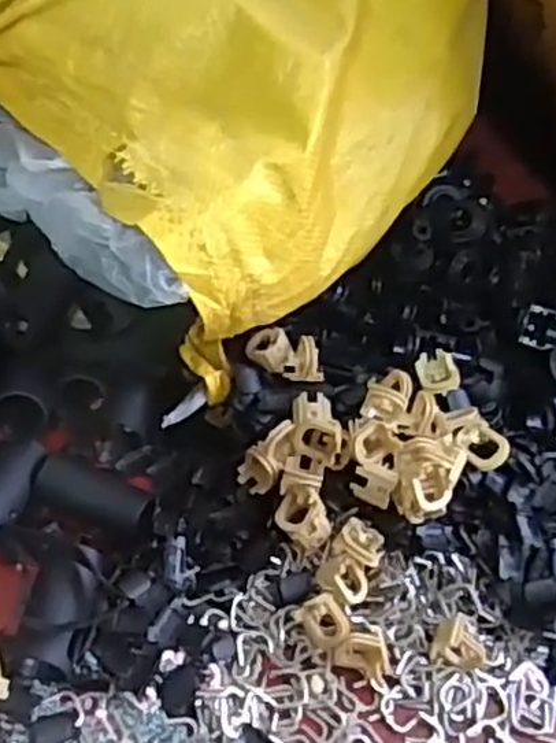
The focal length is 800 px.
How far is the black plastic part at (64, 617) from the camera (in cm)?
39.1
